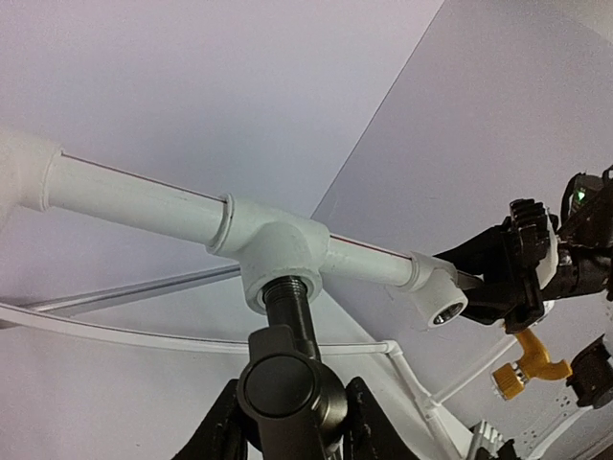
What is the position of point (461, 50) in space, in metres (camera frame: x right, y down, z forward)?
(0.395, -0.421, 0.647)

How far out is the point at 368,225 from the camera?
0.837 m

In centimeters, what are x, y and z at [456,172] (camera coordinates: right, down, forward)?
(36.8, -12.1, 69.3)

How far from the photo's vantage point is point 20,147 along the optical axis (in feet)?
0.329

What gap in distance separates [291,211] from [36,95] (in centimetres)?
64.8

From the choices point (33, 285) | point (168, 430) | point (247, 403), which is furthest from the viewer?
point (33, 285)

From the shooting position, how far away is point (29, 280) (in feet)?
1.290

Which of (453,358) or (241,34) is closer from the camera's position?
(241,34)

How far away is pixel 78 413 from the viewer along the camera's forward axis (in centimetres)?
31.8

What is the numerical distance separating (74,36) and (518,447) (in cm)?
94.2

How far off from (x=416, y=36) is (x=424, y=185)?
37.9 cm

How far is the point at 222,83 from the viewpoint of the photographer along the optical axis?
448 mm

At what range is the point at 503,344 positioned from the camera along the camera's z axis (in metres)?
0.551

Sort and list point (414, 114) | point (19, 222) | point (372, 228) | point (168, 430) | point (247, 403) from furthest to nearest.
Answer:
point (372, 228) > point (414, 114) > point (168, 430) > point (19, 222) > point (247, 403)

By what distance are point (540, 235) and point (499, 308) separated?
3.42 inches

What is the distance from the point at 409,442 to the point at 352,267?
1.934ft

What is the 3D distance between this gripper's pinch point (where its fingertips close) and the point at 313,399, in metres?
0.029

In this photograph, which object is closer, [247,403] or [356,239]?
[247,403]

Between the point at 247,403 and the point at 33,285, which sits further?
the point at 33,285

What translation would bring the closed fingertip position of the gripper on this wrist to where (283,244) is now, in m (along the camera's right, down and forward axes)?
(-0.008, -0.042, 0.063)

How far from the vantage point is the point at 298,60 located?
1.699 ft

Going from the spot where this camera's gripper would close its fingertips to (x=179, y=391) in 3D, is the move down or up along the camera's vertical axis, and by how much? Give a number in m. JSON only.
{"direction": "down", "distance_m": 0.208}

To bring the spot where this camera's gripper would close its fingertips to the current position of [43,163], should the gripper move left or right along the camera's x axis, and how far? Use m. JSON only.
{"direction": "left", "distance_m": 0.108}

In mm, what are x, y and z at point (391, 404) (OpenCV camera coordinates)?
(206, 400, 628)

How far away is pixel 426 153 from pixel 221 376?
653mm

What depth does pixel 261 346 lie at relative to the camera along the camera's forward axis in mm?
82

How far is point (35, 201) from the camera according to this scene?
0.358 ft
